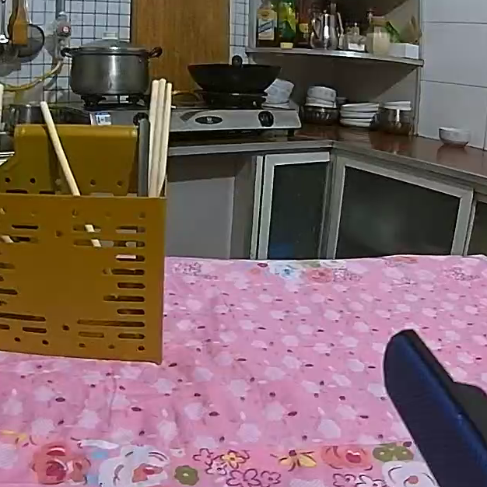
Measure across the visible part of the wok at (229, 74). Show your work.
Real size ≈ 29.2 cm
Edges: (190, 74), (278, 74)
Size in the image = 278 − 190 = 88 px
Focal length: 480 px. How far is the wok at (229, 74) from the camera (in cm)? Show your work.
Depth = focal length × real size / size in the image = 480 × 29.2 / 88 = 159.3 cm
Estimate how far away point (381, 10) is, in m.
1.831
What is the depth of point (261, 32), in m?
1.936
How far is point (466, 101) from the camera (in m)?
1.605
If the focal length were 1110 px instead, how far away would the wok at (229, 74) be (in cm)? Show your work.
Depth = focal length × real size / size in the image = 1110 × 29.2 / 88 = 368.3 cm
